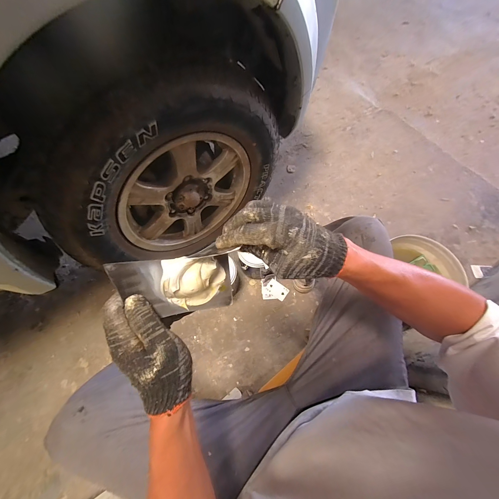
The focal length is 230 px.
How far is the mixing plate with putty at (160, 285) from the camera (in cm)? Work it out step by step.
Endpoints: (117, 291), (231, 282)
Physical size: about 12.9 cm
Size in the image = sqrt((231 - 117)^2 + (291 - 282)^2) = 114 px
Depth = focal length * physical size / size in the image = 230 * 12.9 / 114 = 26.0 cm
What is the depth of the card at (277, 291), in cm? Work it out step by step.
Endpoints: (261, 290), (289, 290)
Physical size: about 11.3 cm
Size in the image = 289 - 261 = 28 px
Depth = focal length * physical size / size in the image = 230 * 11.3 / 28 = 92.8 cm
